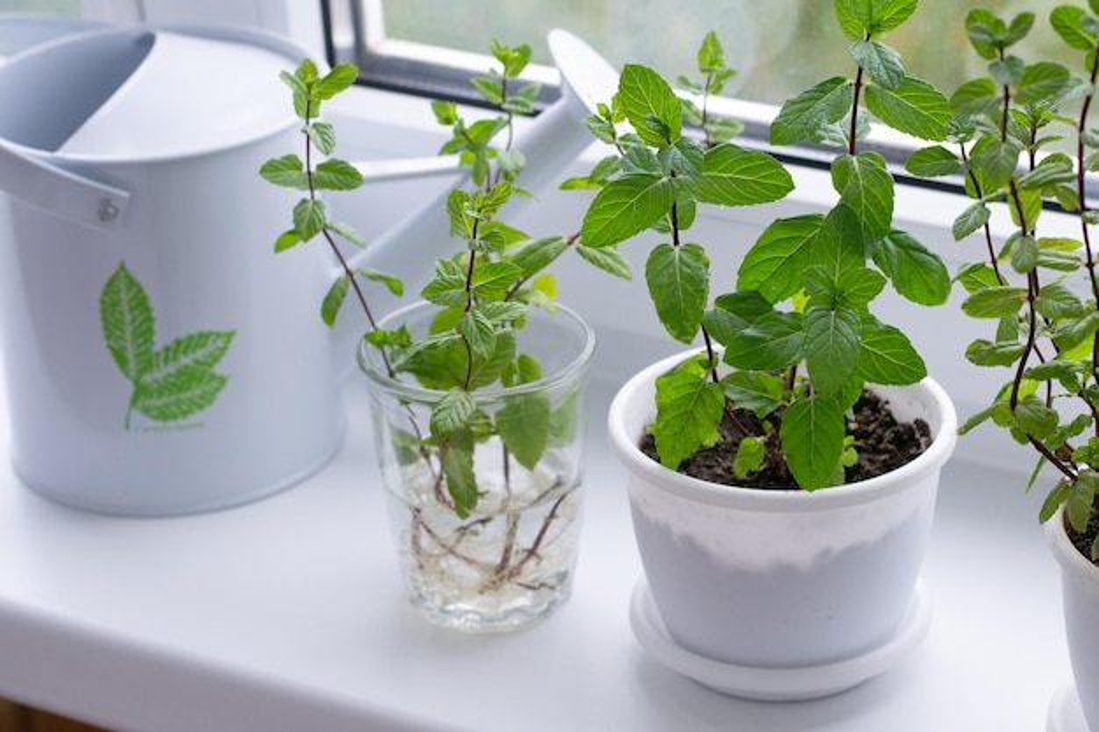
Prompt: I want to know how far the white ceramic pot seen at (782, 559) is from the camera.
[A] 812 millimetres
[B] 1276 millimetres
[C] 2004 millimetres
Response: [A] 812 millimetres

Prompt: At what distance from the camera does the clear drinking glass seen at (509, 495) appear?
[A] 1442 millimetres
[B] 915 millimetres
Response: [B] 915 millimetres

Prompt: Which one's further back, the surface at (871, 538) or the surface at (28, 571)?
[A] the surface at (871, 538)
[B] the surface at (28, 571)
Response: [B] the surface at (28, 571)

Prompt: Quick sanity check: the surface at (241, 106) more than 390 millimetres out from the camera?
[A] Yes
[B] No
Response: [A] Yes

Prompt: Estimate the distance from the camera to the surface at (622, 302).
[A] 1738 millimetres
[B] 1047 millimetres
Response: [B] 1047 millimetres

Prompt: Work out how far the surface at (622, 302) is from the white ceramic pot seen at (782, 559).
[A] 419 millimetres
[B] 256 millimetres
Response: [B] 256 millimetres

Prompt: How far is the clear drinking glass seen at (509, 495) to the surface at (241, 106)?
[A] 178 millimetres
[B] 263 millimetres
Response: [A] 178 millimetres

